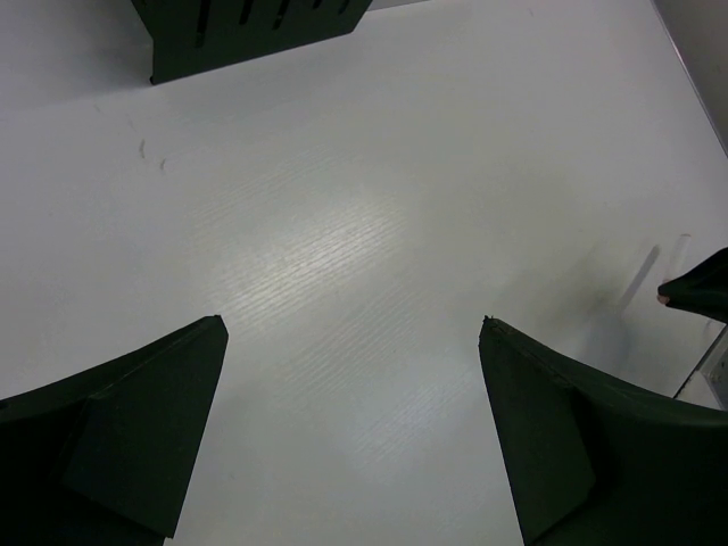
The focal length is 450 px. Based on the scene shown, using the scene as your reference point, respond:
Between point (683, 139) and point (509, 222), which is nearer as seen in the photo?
point (509, 222)

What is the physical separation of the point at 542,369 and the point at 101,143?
32.2 centimetres

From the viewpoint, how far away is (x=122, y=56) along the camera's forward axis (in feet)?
1.046

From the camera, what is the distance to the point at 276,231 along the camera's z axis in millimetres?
347

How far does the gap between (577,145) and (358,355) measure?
1.228ft

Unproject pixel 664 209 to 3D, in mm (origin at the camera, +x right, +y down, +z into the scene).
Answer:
(390, -83, 580)

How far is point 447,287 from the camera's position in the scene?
1.337 ft

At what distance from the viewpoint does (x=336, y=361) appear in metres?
0.349

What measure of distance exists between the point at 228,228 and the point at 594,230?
0.407 metres

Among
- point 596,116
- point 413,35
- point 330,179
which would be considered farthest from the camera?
point 596,116

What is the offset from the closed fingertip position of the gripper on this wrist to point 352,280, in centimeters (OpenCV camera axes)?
(-0.7, -1.3, 21.8)

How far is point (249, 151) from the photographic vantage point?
0.348 metres

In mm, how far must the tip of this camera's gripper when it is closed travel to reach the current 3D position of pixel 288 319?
198

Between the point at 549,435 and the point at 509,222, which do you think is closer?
the point at 549,435

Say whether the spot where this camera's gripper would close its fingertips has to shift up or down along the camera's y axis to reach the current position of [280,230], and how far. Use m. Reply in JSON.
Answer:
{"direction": "up", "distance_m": 0.052}

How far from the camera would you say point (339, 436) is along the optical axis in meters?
0.340

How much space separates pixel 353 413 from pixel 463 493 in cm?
12.5

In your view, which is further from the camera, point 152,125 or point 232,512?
point 152,125

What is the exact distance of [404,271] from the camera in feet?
1.282

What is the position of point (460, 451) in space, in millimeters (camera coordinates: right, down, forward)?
(79, 154, 384)

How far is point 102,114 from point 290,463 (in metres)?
0.280

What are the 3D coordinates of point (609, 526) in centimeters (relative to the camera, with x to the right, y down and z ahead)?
(4.0, 4.2, 7.4)

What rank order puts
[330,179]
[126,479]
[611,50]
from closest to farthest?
1. [126,479]
2. [330,179]
3. [611,50]

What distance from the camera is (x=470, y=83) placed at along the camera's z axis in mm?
465

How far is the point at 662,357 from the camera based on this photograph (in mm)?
525

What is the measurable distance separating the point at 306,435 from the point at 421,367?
11.2cm

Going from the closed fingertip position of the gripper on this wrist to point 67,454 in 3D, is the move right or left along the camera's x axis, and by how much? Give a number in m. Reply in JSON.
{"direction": "left", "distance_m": 0.044}
